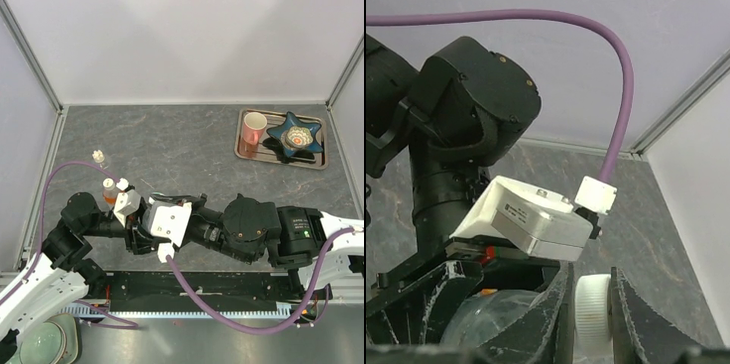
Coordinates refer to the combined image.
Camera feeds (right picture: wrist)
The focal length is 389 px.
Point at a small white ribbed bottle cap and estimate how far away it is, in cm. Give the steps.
Position in the image: (591, 316)
Opposite edges: (591, 275), (594, 357)
Apparent size = √((594 − 591)² + (357 − 275)²) = 82 px
Actual size ≈ 3.1 cm
Distance from the camera = focal length × actual size / apparent size = 389 × 3.1 / 82 = 14.7 cm
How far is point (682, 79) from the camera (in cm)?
91.1
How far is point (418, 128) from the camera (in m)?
0.26
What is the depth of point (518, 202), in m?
0.20
